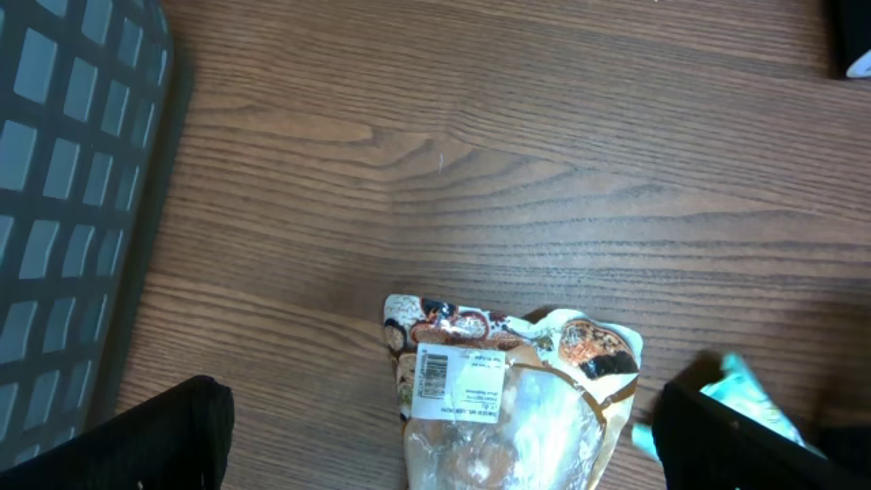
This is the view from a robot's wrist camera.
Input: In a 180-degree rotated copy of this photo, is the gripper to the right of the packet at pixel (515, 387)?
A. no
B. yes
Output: B
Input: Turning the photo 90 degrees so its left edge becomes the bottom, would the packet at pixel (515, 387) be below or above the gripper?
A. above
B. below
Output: A
